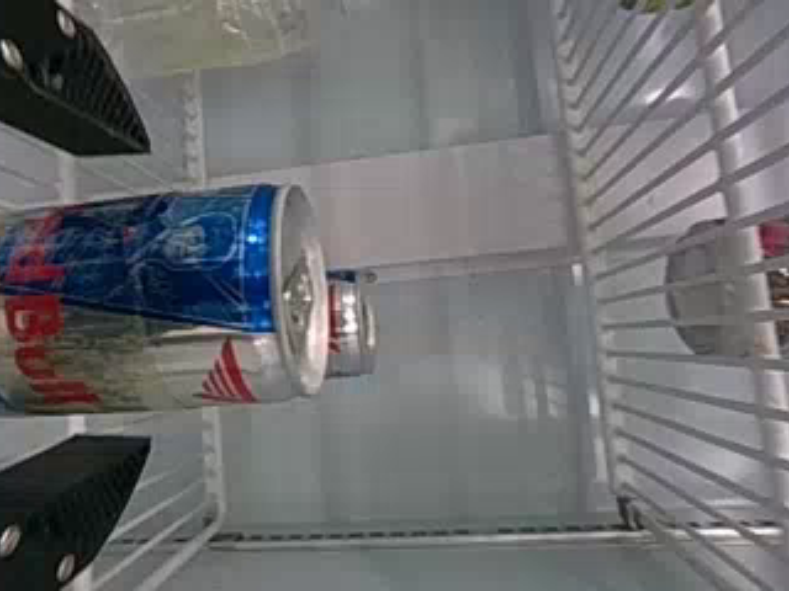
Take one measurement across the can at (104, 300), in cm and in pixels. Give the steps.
Physical size ≈ 4.8 cm
Opposite edges: (97, 202), (114, 411)
Size in the image = sqrt((114 - 97)^2 + (411 - 202)^2) = 210 px
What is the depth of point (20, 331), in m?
0.112
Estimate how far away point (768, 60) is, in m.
0.386
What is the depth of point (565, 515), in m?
0.364
